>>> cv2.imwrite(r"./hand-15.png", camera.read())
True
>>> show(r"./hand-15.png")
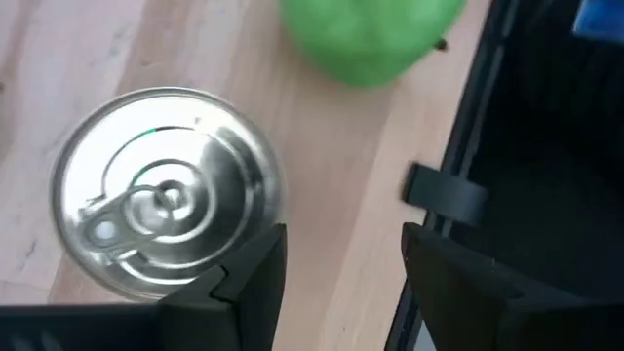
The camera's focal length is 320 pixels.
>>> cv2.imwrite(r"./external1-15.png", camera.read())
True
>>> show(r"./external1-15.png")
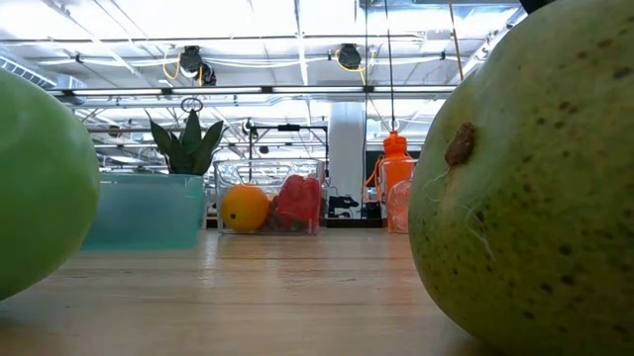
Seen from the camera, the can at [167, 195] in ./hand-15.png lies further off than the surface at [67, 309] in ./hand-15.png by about 3.5 in.
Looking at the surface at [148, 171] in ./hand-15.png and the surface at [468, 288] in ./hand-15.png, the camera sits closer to the surface at [468, 288] in ./hand-15.png.
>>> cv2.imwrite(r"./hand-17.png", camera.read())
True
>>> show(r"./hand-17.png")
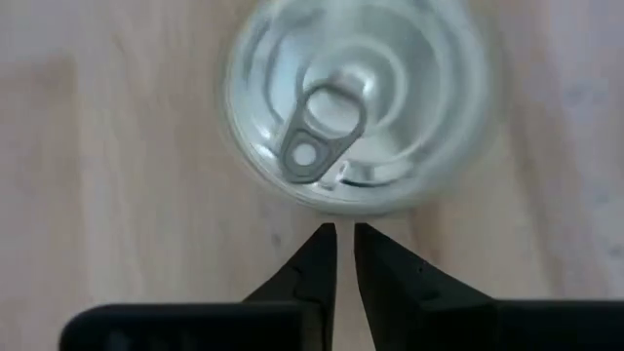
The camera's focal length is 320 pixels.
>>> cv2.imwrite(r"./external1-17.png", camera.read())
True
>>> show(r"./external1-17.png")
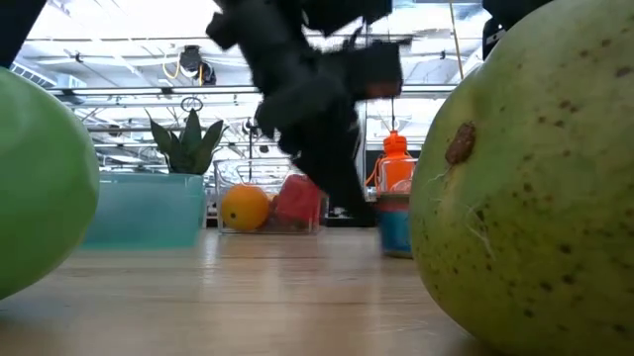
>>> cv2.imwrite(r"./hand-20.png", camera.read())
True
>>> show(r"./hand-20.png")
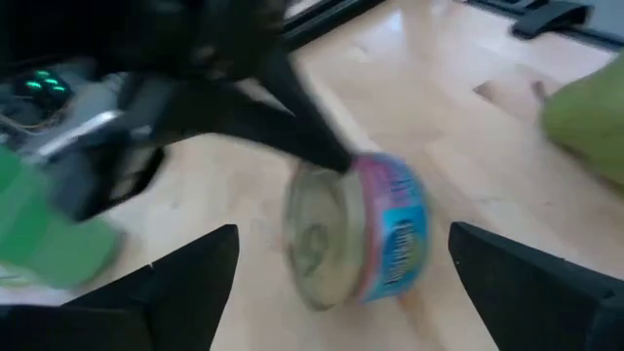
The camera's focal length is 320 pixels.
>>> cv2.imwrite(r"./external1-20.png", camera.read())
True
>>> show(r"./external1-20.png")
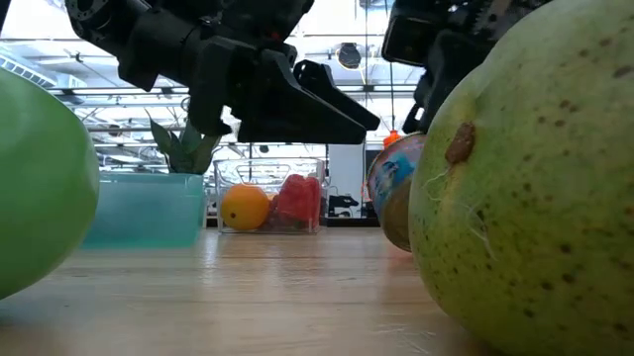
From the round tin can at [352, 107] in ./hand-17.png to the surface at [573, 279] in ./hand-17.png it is 4.1 in.
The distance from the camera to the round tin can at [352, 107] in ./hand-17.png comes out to 4.7 in.
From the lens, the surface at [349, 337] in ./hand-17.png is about 4.7 in away.
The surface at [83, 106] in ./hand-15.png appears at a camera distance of 6.0 in.
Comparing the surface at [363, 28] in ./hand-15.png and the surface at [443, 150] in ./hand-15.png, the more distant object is the surface at [443, 150] in ./hand-15.png.
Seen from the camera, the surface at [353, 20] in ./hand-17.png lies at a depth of 4.7 in.
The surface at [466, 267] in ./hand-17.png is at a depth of 4.7 in.
